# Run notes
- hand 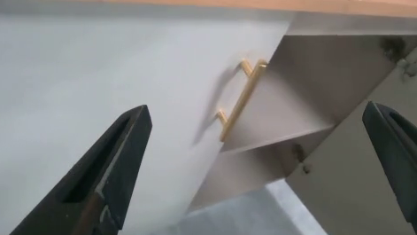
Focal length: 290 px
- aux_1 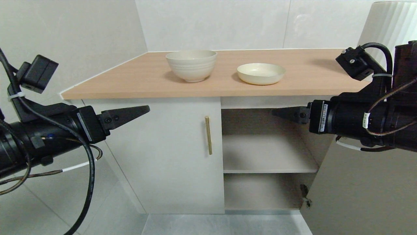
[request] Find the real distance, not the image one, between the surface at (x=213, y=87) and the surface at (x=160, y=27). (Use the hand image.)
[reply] 118mm
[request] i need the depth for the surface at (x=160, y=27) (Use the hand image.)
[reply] 240mm
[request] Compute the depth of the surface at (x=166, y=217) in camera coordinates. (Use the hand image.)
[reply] 698mm
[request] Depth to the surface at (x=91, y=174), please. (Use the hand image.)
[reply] 94mm
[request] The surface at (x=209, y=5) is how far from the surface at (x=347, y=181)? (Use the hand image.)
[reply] 682mm
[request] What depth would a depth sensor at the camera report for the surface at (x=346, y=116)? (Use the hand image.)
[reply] 707mm
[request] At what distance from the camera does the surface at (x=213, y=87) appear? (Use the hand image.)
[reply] 343mm
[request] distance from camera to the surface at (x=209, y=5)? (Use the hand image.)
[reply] 236mm
